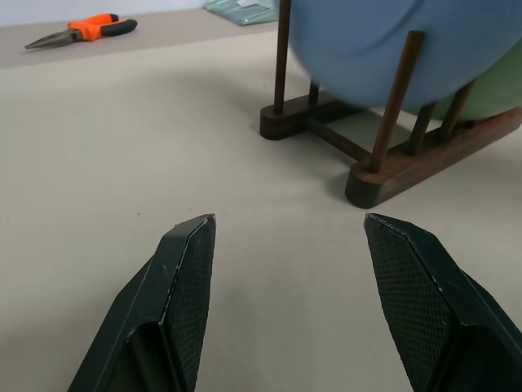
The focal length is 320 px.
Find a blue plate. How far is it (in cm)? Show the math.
Position in the image: (347, 42)
Edges: (295, 53), (504, 53)
Apparent size = 504 - 295 = 209 px
Real size: about 12.2 cm
Distance from the camera = focal length * real size / apparent size = 320 * 12.2 / 209 = 18.7 cm
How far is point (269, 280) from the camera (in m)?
0.15
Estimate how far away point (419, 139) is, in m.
0.21
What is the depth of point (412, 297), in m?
0.07
